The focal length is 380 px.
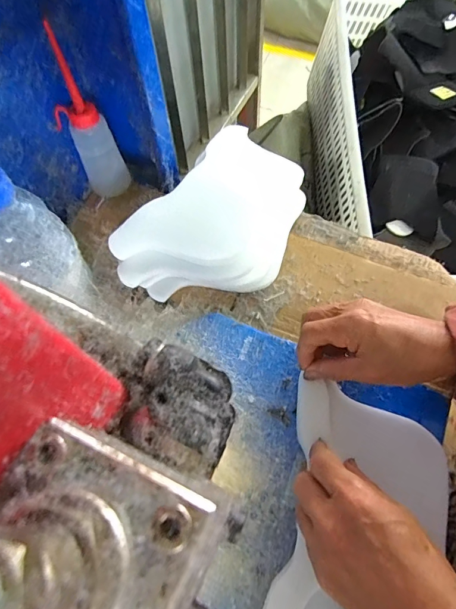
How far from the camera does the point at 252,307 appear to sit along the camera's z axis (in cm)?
42.9

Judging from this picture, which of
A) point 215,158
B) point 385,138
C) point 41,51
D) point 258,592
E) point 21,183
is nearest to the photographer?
point 258,592

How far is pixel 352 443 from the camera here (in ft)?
1.150

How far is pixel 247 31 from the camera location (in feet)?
2.779

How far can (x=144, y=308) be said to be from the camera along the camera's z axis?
0.435m

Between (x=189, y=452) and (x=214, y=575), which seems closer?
(x=189, y=452)

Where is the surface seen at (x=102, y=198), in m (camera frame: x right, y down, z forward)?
(-0.167, -0.141, 0.506)

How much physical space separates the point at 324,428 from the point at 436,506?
0.350 feet

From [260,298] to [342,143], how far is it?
1.134 ft

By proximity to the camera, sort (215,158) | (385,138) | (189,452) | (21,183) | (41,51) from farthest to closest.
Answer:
(385,138), (215,158), (21,183), (41,51), (189,452)

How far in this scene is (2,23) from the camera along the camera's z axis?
1.096ft

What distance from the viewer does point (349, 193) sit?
0.594 m

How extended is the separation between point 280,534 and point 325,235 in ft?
1.095

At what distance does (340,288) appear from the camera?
43.6 centimetres

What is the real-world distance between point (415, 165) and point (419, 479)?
0.499 meters

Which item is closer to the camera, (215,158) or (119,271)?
(119,271)

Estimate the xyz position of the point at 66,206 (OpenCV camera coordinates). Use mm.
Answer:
(-207, -126, 490)

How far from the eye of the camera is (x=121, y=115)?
1.530ft

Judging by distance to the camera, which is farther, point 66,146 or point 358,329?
point 66,146

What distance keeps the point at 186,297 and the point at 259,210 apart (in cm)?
14.5

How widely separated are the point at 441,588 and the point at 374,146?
1.957 ft

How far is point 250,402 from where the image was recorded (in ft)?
1.256

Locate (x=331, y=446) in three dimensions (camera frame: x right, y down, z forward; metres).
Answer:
(0.095, 0.129, 0.347)
